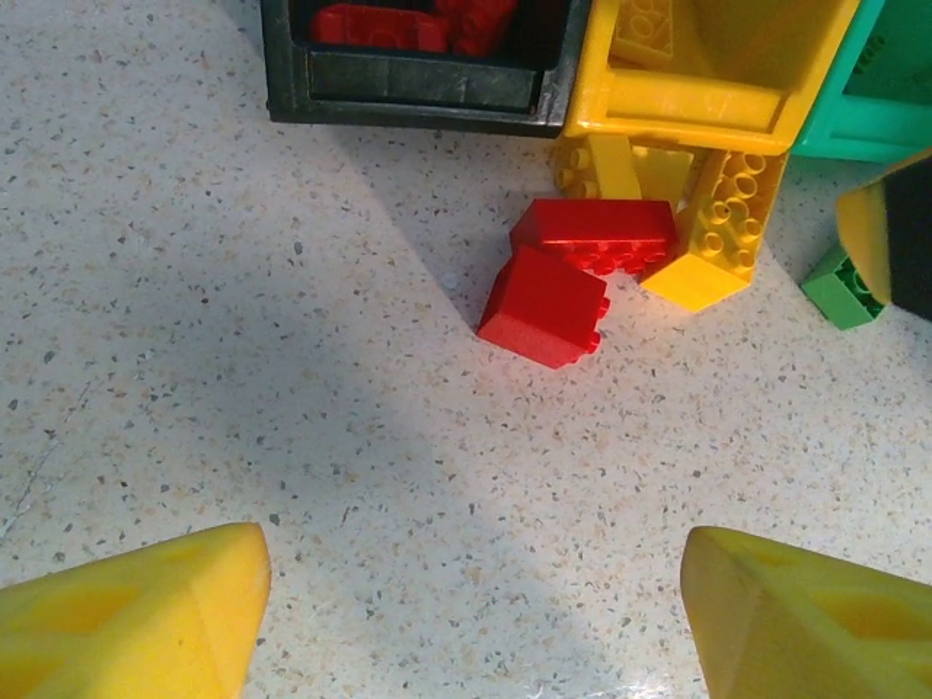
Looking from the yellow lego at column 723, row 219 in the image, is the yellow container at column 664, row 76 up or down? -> up
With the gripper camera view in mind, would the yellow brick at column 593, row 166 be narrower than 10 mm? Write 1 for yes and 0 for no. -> 0
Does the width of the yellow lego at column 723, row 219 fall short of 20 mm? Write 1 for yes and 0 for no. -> 0
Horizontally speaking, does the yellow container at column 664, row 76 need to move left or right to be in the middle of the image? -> left
